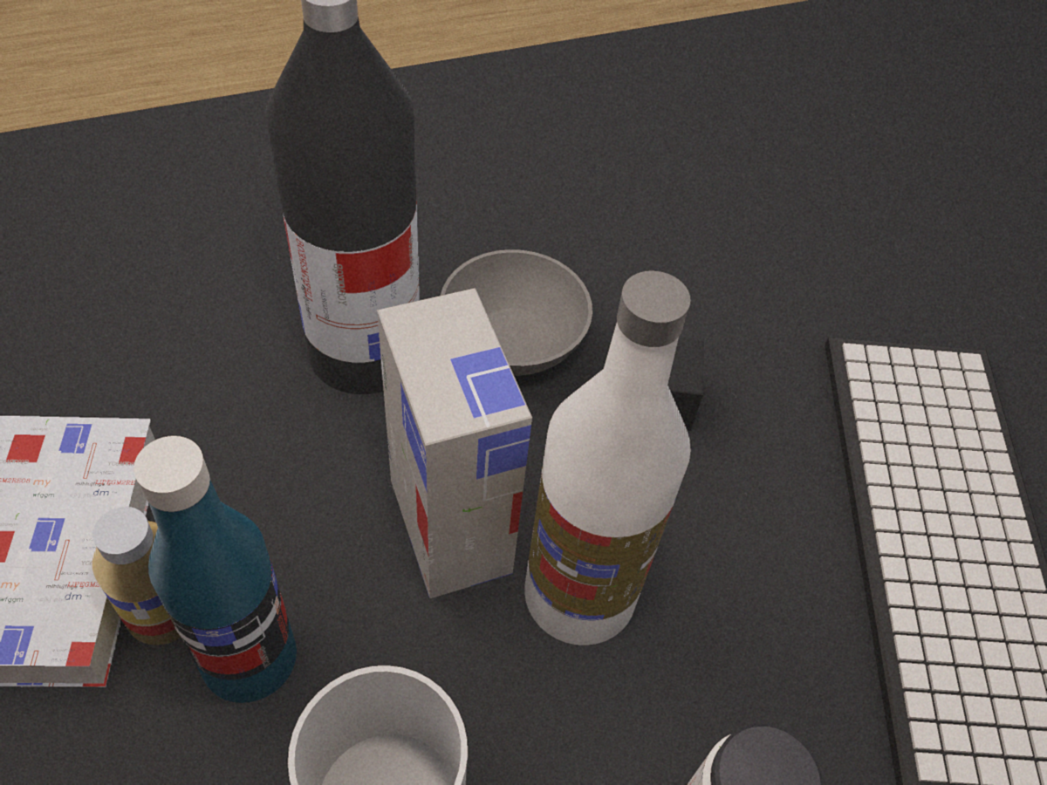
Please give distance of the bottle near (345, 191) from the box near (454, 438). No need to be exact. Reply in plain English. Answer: They're about 0.18 m apart.
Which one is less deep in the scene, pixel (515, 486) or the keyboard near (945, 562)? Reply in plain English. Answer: Pixel (515, 486).
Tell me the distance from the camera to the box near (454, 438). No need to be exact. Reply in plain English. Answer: That's 0.52 m.
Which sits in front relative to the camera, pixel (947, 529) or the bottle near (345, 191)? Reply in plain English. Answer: Pretty sure it's the bottle near (345, 191).
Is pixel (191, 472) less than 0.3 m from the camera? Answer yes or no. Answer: no
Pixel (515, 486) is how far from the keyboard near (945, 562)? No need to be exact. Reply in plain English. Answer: Just about 0.32 m.
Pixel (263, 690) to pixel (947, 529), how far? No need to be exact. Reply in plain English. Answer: Best guess: 0.48 m.
